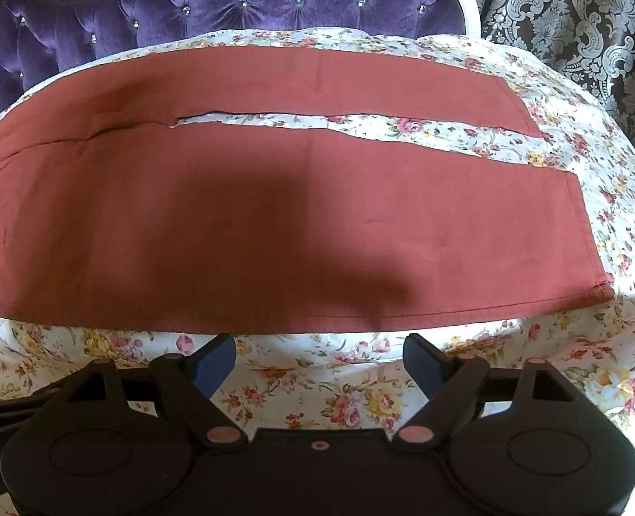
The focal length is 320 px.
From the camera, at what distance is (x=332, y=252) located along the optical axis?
0.20 meters

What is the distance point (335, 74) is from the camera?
0.30 m

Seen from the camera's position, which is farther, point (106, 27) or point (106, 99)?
point (106, 27)

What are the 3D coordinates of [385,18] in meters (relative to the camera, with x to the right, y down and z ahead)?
(0.109, -0.387, 0.416)

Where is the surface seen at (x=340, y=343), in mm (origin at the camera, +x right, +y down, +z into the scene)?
(13, 47, 178)

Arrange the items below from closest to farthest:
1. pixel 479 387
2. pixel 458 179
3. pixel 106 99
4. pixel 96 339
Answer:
pixel 479 387
pixel 96 339
pixel 458 179
pixel 106 99

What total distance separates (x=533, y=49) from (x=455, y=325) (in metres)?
0.69

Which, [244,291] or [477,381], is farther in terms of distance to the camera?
[244,291]

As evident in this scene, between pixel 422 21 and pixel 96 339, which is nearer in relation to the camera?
pixel 96 339

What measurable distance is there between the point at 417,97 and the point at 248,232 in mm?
223

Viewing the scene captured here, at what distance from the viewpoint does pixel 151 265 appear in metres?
0.19

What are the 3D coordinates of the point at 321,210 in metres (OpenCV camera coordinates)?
(0.002, -0.031, 0.212)

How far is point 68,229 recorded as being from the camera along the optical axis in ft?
0.66

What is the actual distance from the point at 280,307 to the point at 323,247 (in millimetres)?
46

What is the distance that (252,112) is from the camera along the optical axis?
26.0 centimetres

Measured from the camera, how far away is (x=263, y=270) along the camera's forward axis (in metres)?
0.19

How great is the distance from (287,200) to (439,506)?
197 mm

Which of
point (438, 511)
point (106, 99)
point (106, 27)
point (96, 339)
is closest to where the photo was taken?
point (438, 511)

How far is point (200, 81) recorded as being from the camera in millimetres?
286

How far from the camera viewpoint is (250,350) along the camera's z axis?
175 mm

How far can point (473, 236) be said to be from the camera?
20.4cm

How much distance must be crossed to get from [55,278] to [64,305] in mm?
24

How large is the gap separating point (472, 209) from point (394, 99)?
0.470ft
